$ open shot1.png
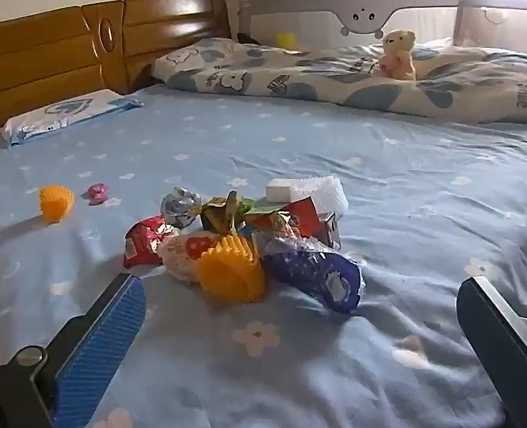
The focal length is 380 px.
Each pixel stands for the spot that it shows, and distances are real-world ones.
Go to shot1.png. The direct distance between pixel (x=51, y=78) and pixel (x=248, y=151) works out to 4.5 feet.
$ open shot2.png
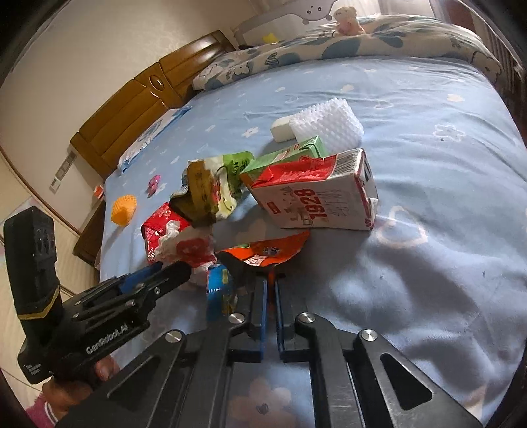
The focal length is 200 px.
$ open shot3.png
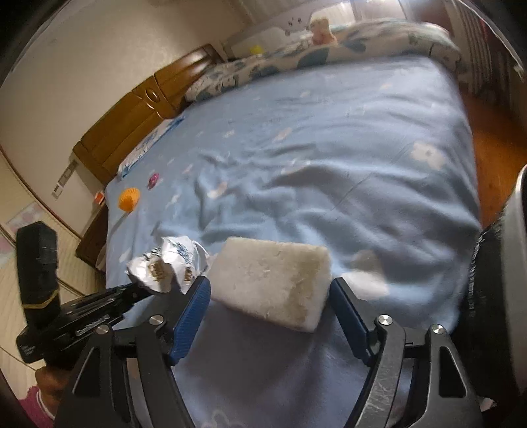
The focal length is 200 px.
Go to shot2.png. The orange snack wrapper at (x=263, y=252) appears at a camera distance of 0.4 feet.
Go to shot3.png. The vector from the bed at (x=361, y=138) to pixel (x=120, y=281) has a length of 1.4 feet.
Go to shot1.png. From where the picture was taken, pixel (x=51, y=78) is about 5.2 feet away.
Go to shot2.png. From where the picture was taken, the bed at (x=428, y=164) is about 0.4 feet away.
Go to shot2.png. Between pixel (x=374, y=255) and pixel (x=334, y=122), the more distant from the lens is pixel (x=334, y=122).
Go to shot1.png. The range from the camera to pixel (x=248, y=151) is 2.9 feet.
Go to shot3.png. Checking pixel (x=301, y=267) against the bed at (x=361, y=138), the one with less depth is pixel (x=301, y=267).
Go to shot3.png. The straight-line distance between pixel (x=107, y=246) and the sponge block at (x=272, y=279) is 2.0 feet.
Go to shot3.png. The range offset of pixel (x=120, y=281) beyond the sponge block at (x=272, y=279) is 0.5 feet.
